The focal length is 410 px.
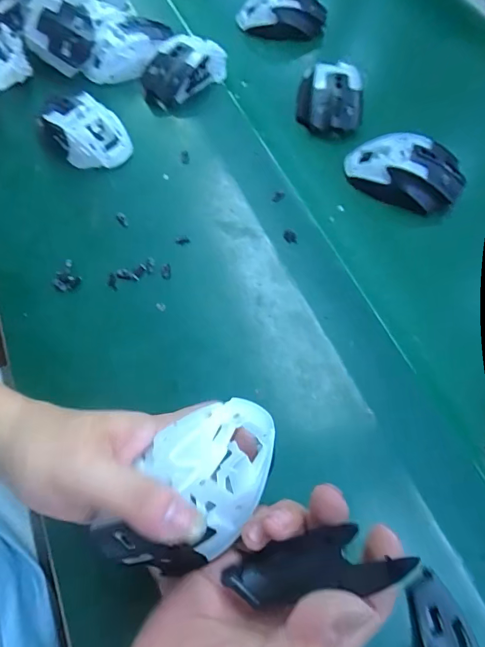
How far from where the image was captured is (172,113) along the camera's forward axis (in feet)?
1.534

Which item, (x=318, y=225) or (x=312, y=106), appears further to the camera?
(x=312, y=106)

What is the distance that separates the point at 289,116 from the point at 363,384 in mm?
328

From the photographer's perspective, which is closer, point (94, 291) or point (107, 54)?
point (94, 291)

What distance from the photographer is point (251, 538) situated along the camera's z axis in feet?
0.688

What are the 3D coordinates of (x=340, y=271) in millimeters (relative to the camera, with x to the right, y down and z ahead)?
(92, -48, 385)

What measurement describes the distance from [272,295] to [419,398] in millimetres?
148

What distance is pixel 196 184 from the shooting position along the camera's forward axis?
1.371 feet

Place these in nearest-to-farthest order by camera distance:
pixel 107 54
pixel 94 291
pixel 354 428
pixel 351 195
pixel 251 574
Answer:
pixel 251 574
pixel 354 428
pixel 94 291
pixel 351 195
pixel 107 54

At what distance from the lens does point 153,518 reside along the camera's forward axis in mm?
186

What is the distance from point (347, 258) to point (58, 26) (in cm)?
42.0

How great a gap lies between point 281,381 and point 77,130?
31.9 centimetres

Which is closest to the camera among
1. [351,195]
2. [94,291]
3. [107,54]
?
[94,291]

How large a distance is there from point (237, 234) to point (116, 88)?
10.23 inches

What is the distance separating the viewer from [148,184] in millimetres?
419

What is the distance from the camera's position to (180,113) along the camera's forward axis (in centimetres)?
46.7

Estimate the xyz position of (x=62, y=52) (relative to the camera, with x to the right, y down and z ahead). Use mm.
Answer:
(-206, -310, 470)

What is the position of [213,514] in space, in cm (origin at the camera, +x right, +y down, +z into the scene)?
(-1.5, 10.0, 21.6)

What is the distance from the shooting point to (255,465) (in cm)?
22.9

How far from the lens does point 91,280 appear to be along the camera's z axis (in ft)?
1.211

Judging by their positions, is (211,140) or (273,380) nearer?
(273,380)

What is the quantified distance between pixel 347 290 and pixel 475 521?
0.663 ft

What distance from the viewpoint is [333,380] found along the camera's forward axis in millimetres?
333
